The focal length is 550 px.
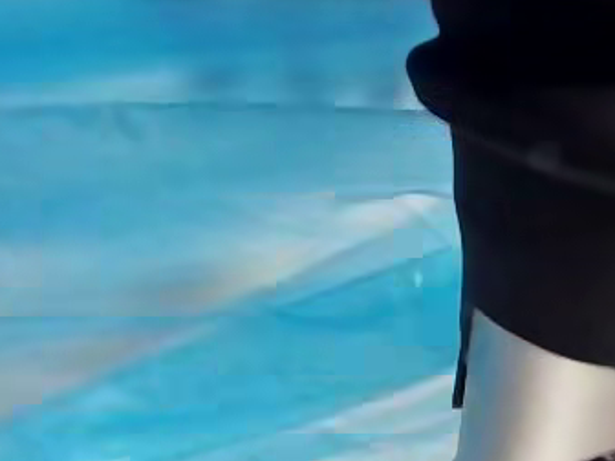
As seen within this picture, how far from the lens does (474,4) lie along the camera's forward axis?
0.06 m

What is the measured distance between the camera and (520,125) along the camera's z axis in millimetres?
59

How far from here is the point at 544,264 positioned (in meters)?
0.07

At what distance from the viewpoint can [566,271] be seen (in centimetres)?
6.6

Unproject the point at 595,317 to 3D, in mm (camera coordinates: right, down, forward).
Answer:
(37, 11, 67)

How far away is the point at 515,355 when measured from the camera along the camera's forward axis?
0.08m

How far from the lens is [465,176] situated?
0.07 m

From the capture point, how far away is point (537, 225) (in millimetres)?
66

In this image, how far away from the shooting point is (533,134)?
58mm

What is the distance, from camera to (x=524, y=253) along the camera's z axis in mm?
70

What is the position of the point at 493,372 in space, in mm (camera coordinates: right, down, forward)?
(28, 22, 82)

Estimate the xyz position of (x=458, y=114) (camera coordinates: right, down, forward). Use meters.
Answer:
(0.019, -0.014, 0.065)

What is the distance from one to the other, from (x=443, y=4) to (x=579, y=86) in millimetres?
19
